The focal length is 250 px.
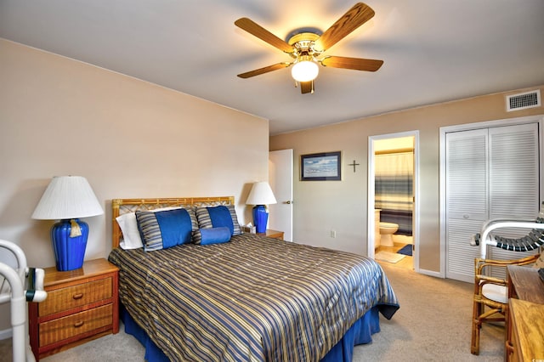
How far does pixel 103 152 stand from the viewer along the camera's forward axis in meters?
2.56

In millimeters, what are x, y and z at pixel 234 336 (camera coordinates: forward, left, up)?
(1167, 178, -730)

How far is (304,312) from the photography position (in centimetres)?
142

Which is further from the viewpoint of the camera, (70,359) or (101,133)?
(101,133)

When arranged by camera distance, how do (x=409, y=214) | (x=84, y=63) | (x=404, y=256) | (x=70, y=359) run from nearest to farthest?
1. (x=70, y=359)
2. (x=84, y=63)
3. (x=404, y=256)
4. (x=409, y=214)

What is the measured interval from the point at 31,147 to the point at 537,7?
12.9 feet

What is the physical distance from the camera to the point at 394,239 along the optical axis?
5.74m

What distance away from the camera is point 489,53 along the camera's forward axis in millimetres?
2172

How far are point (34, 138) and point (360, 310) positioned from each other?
10.2ft

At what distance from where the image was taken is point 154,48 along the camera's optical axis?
2.14 metres

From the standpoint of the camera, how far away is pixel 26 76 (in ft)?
7.04

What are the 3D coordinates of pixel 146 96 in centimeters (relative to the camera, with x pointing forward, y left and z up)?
(288, 145, 98)

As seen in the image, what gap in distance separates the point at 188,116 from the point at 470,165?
379cm

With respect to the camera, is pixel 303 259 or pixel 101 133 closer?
pixel 303 259

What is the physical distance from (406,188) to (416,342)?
4.27m

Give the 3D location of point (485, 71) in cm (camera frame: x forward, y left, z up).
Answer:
(252, -217, 111)

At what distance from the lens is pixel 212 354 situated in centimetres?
120

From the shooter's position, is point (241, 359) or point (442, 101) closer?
point (241, 359)

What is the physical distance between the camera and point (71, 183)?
2055mm

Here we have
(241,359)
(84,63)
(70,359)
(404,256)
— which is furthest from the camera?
(404,256)

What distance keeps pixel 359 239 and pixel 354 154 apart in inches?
57.9

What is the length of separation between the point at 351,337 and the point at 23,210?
2.88 m

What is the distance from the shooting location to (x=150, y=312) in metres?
1.69
